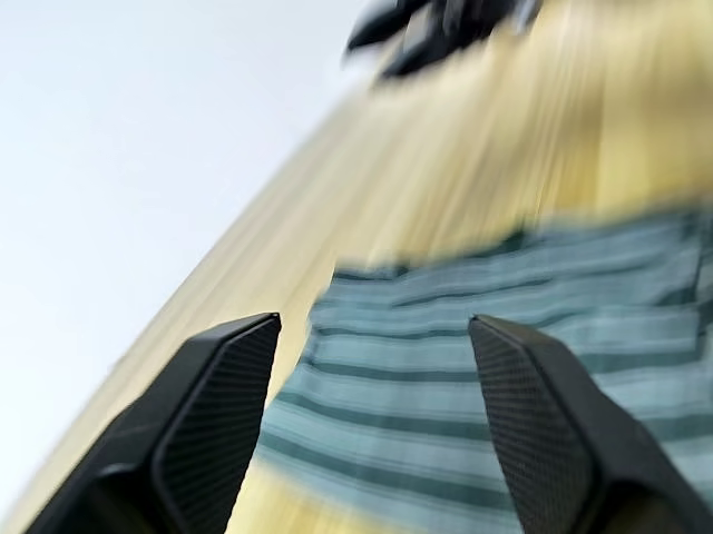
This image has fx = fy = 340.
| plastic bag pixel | not in the image |
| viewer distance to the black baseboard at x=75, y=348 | not in this picture |
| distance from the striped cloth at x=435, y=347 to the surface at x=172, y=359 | 0.222 meters |
